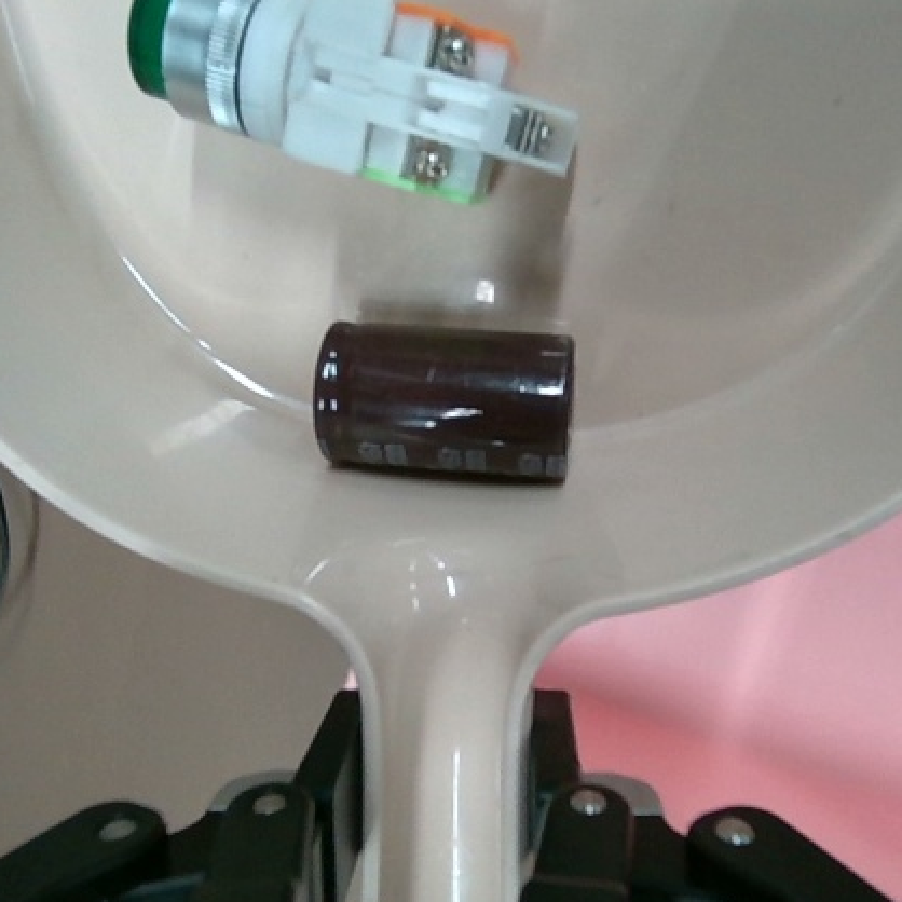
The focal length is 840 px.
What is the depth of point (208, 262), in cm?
17.9
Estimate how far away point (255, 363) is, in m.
0.184
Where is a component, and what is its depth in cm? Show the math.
Location: (372, 87)
Edges: (130, 20), (574, 140)
Size in pixels = √((574 − 130)² + (140 − 20)²) = 460 px
Real size ≈ 8.5 cm
Distance = focal length × real size ÷ size in pixels = 840 × 8.5 ÷ 460 = 15.5 cm
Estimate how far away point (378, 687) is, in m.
0.139
